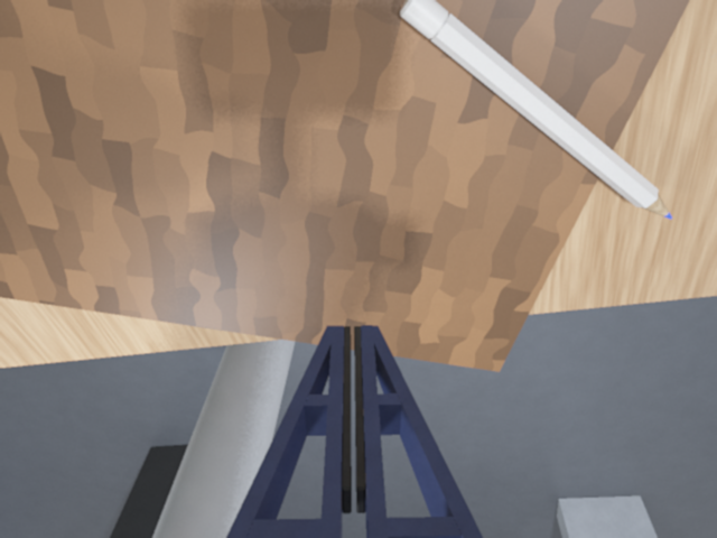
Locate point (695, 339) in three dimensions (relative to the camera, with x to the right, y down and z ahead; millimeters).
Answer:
(923, 192, 1284)

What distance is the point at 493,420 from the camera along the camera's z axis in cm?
156.7

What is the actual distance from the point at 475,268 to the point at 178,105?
0.487ft

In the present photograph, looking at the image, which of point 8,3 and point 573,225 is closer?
point 8,3

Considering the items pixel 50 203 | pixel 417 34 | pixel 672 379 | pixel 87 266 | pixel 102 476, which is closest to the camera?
pixel 417 34

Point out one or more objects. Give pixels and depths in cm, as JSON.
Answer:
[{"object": "pencil", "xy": [530, 102], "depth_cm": 16.7}]

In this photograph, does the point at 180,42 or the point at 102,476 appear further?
the point at 102,476

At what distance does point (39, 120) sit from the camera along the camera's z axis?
0.635 ft

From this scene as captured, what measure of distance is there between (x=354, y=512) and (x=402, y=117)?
2.16 meters

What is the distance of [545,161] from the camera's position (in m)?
0.19

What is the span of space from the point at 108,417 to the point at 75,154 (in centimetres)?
179.4

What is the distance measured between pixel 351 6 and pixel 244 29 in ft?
0.13

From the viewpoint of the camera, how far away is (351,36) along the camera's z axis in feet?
0.55

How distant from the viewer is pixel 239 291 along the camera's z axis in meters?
0.24

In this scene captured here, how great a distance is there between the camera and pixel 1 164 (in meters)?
0.21

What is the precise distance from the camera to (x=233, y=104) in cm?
18.4

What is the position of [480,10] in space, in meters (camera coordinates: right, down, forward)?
(0.041, -0.088, 0.159)

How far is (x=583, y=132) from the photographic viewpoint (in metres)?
0.17
